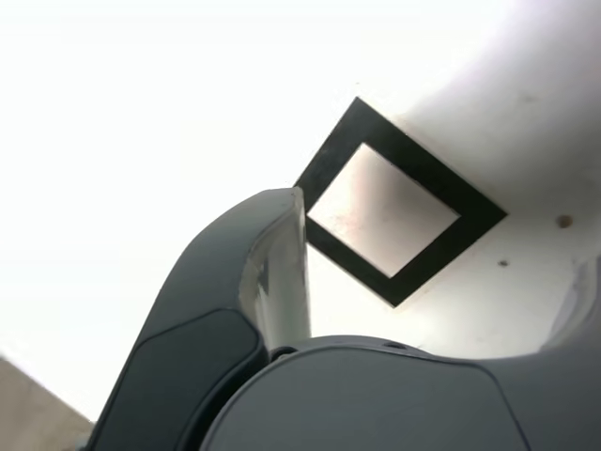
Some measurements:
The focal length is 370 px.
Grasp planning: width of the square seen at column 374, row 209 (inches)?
2.8 in.

